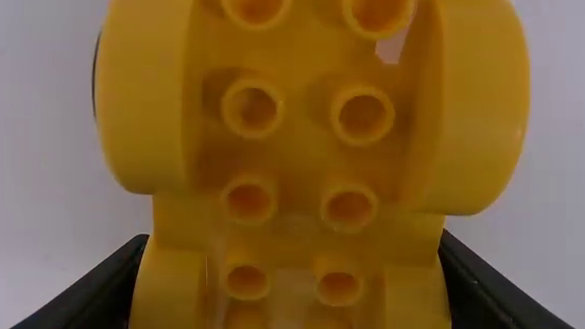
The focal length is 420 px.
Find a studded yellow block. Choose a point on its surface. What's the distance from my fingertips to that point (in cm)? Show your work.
Where the fingertips would meet: pixel (288, 255), depth ≈ 9.5 cm
Studded yellow block: pixel (304, 111), depth ≈ 6.6 cm
Ahead = object depth − fingertip depth = 6.6 − 9.5 = -2.9 cm
Right of the fingertips ≈ 0.2 cm
Down from the fingertips ≈ -3.3 cm
Total distance = √(ahead² + right² + down²) = √((-2.9)² + 0.2² + (-3.3)²) = 4.4 cm
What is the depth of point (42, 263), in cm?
13.0
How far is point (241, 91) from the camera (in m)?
0.064
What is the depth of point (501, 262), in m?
0.121
